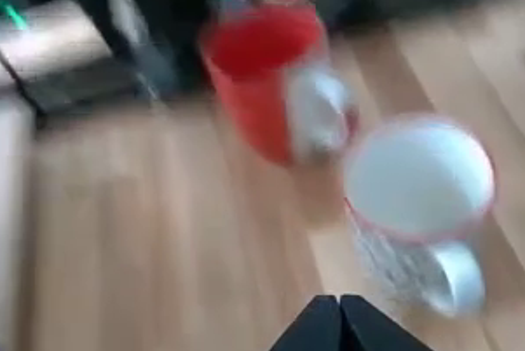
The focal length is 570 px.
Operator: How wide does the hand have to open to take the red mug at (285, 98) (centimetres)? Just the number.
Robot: 8.1
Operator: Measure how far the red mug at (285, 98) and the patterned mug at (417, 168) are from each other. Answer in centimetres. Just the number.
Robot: 11.1
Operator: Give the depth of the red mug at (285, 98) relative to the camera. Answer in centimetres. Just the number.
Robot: 38.8
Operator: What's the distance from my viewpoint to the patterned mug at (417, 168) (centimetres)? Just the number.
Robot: 33.0
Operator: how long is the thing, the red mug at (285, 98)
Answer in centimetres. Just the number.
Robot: 12.2
